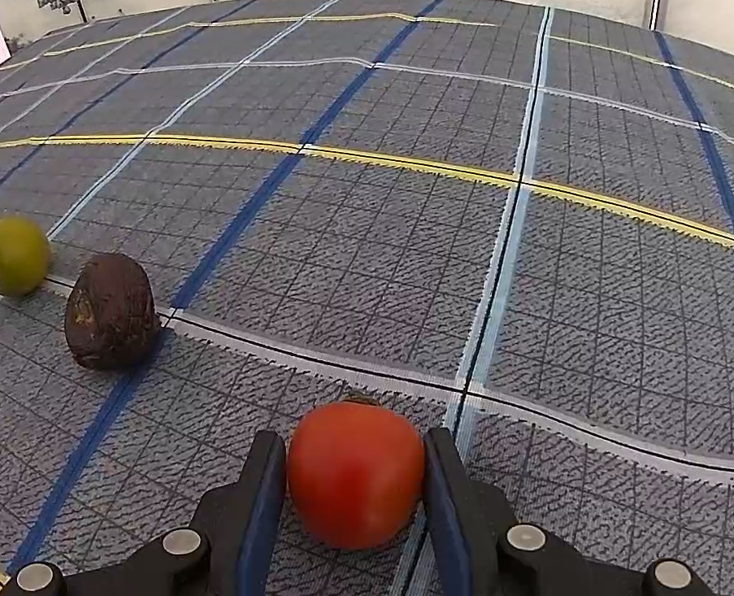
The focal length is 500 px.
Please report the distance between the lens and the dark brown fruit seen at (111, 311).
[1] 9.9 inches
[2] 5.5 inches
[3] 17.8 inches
2
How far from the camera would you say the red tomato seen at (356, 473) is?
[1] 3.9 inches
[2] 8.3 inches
1
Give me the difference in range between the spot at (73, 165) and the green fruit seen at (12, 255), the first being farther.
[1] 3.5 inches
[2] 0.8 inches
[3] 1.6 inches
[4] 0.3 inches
1
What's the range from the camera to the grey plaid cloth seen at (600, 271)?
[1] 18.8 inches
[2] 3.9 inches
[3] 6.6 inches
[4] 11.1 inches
3
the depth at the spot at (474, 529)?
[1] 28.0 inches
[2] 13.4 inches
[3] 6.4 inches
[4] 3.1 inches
4
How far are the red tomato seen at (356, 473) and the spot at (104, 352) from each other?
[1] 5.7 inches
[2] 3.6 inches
2
